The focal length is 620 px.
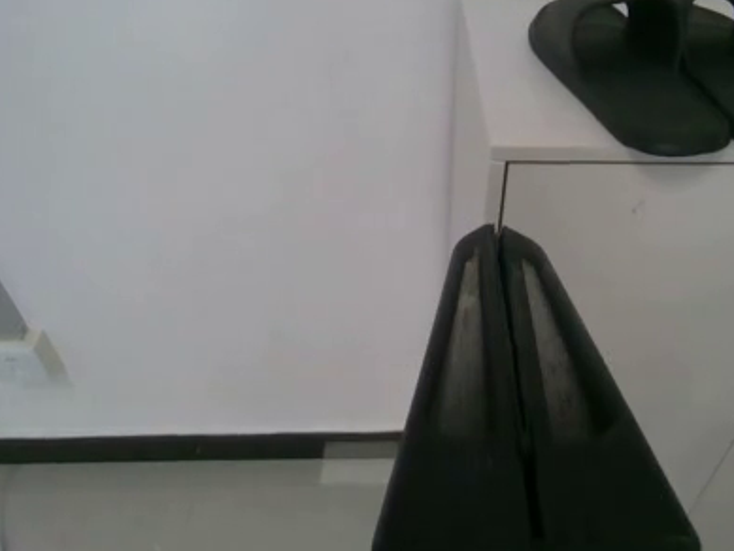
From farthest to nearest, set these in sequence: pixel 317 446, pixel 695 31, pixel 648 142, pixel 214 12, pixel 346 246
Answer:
pixel 317 446, pixel 346 246, pixel 214 12, pixel 695 31, pixel 648 142

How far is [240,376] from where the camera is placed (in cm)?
70.8

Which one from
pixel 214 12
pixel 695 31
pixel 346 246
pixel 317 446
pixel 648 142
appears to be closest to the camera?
pixel 648 142

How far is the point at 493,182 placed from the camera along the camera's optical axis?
268 millimetres

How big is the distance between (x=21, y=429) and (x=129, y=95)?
0.484m

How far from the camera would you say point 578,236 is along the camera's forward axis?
11.34 inches

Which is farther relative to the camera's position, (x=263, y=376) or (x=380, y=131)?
(x=263, y=376)

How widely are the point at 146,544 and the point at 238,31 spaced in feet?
1.945

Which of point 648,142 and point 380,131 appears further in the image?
point 380,131

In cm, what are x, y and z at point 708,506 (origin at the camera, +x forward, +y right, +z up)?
(48.4, 28.6, -19.5)

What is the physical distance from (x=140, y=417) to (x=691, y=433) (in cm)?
60.7

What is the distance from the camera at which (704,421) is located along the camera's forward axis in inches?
15.70

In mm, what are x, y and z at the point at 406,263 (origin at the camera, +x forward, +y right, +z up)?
(588, 38, 12)

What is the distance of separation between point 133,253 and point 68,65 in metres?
0.178

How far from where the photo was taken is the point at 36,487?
31.55 inches

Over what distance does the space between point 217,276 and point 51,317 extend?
0.181 m

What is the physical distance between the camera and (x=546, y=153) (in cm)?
25.8

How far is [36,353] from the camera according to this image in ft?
2.190

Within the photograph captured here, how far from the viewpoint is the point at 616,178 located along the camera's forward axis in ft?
0.870

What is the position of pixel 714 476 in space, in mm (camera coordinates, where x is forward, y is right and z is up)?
(451, 271, -158)

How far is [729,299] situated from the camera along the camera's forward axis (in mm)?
319

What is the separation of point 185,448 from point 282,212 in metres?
0.382

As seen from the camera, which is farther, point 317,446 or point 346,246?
point 317,446
